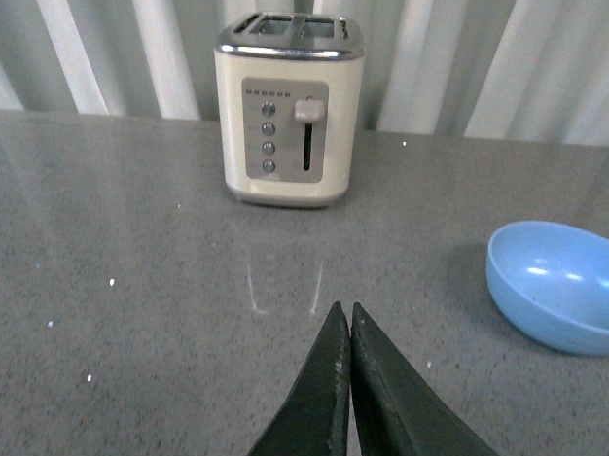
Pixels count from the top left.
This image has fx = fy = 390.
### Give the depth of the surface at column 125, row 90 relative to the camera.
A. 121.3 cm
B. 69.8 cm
B

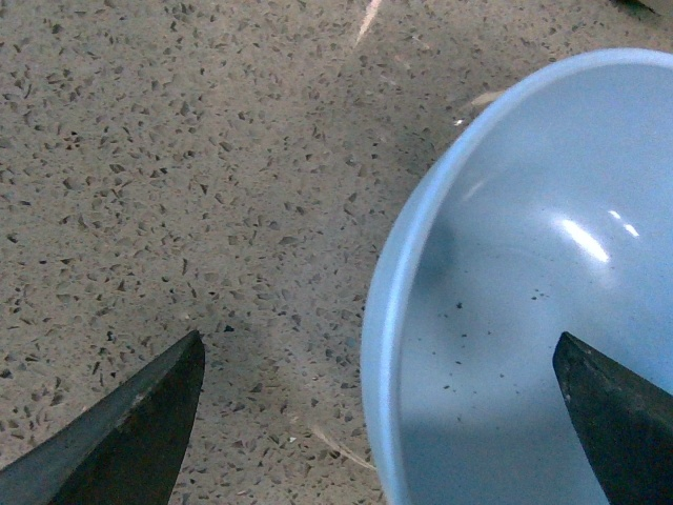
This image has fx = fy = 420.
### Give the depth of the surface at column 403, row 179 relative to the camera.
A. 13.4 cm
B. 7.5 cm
A

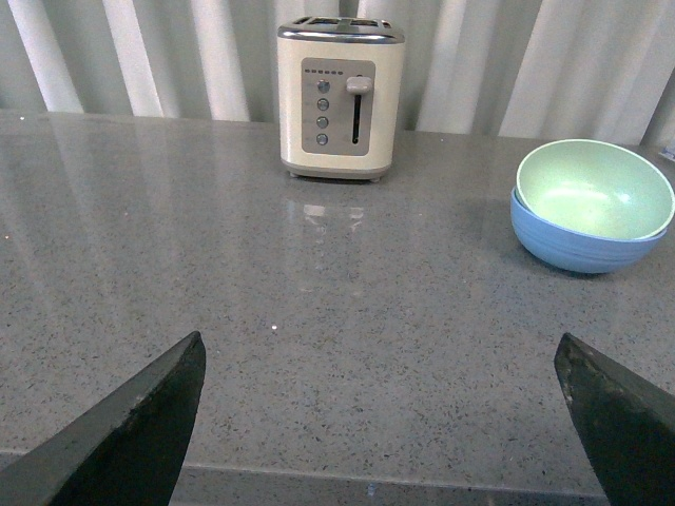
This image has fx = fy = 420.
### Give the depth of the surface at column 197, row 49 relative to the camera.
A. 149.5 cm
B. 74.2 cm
B

